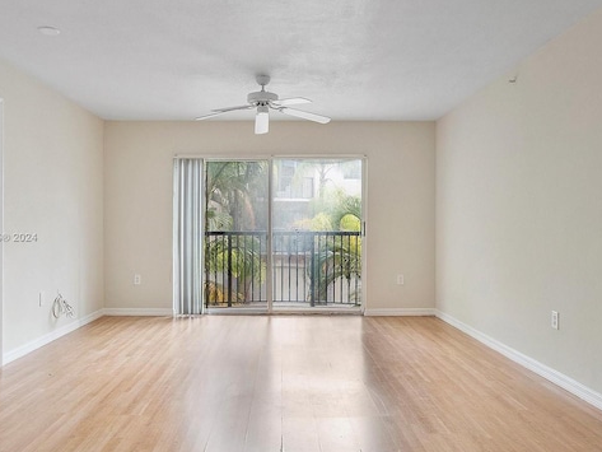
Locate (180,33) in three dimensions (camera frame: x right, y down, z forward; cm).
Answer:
(-85, -134, 372)

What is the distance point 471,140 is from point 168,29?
333cm

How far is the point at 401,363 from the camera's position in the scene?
4.33 m

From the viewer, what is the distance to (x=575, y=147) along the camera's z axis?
3.64m

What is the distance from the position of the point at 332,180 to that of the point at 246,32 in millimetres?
3372

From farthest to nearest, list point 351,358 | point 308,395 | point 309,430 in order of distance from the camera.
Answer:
point 351,358 → point 308,395 → point 309,430

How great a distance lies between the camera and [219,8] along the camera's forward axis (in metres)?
3.29

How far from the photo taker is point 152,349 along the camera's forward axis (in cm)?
475

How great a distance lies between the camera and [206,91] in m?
5.24

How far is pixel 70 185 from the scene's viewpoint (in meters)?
5.61

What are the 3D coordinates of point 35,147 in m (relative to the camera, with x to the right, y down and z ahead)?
(-2.43, -0.72, 4.79)

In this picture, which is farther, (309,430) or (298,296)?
(298,296)

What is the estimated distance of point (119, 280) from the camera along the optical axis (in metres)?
6.68

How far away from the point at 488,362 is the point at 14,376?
3702mm

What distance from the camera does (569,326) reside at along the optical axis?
3691 millimetres

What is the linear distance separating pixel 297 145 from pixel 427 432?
452cm

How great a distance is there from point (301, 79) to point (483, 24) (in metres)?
1.75

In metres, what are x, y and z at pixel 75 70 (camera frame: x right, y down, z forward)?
(-1.95, -1.34, 4.56)

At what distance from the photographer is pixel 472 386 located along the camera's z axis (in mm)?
3712

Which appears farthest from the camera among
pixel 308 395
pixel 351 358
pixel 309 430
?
pixel 351 358

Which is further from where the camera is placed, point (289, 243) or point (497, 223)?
point (289, 243)

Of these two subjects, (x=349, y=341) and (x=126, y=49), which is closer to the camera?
(x=126, y=49)

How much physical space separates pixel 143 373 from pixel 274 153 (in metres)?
3.59
